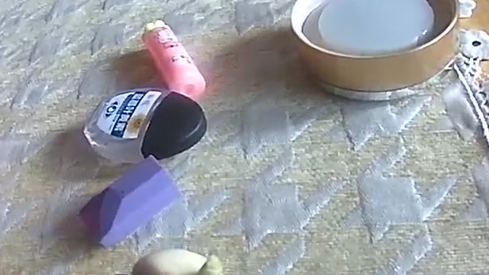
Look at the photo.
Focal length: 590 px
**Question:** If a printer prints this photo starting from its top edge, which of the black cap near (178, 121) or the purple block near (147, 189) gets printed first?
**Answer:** the black cap

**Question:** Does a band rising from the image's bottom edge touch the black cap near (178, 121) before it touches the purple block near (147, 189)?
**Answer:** no

